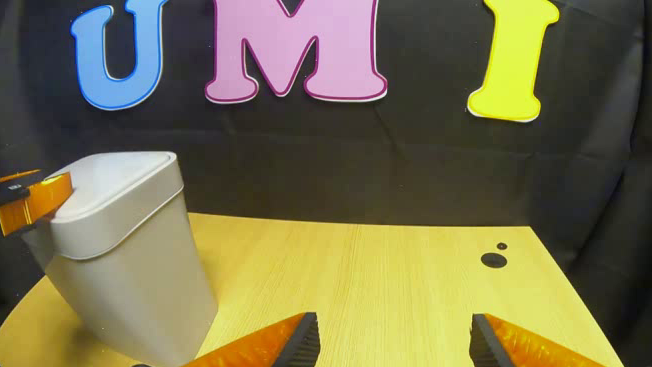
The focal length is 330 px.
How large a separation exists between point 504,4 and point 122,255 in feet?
2.224

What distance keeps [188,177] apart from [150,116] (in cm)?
17.8

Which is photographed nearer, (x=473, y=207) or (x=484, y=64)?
(x=484, y=64)

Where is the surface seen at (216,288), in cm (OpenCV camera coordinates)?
(-20.3, 20.6, 51.9)

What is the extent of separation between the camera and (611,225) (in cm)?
55.2

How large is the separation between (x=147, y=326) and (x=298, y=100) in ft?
1.495

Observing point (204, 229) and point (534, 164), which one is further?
point (204, 229)

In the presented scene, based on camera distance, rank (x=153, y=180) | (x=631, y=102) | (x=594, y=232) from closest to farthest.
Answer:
(x=153, y=180) → (x=631, y=102) → (x=594, y=232)

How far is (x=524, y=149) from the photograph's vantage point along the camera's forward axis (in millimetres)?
546

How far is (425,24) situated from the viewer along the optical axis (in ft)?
1.476

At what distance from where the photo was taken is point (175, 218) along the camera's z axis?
34.9 cm

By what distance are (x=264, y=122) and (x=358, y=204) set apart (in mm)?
273

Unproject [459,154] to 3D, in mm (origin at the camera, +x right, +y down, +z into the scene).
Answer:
(254, -65, 572)

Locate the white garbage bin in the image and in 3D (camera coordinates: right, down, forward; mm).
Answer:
(126,264), at (-203, 86, 261)

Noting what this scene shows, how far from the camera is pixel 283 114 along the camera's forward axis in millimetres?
565

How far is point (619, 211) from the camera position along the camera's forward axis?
1.731ft

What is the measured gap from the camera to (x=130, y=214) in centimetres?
27.1

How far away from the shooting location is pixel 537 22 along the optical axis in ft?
1.358
